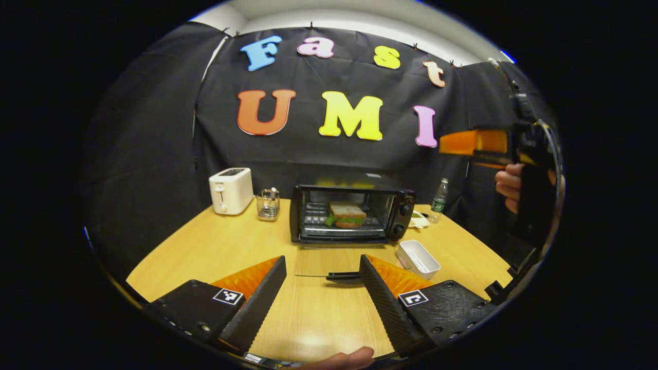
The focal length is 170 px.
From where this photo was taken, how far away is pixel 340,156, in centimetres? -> 77.4 cm or so.
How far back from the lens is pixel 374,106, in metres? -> Looks like 0.741 m.
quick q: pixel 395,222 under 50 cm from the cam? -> yep
